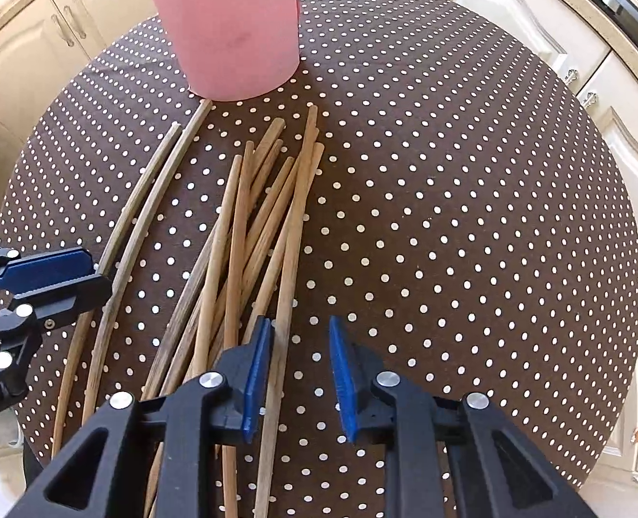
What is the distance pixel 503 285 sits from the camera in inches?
5.05

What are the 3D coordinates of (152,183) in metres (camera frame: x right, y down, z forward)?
(-0.089, -0.041, 0.138)

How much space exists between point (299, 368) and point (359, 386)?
0.154ft

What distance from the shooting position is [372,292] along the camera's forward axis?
0.127 meters

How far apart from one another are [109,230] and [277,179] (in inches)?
3.77

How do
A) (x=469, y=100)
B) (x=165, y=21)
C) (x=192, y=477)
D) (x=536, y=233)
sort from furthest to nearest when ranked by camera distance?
(x=469, y=100)
(x=536, y=233)
(x=165, y=21)
(x=192, y=477)

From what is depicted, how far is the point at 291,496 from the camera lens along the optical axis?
4.08 inches

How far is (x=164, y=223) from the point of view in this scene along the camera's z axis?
133mm

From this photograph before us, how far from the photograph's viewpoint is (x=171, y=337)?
0.390 ft

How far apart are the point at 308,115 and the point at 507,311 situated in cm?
14.5

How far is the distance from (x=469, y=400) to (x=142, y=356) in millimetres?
135

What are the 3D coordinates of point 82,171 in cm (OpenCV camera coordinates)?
(-14.9, -5.4, 13.7)

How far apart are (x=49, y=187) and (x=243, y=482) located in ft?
0.694

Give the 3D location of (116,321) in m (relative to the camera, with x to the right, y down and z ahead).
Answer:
(-0.100, 0.032, 0.120)

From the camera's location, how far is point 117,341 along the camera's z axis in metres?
0.118

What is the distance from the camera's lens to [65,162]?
5.46 inches

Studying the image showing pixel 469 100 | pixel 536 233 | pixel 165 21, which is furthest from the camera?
pixel 469 100

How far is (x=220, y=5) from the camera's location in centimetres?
8.7

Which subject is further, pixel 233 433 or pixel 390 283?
pixel 390 283

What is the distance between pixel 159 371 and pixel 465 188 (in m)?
0.175

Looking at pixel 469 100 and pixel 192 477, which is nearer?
pixel 192 477

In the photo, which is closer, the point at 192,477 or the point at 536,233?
the point at 192,477

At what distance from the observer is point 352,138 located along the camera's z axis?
0.474 feet
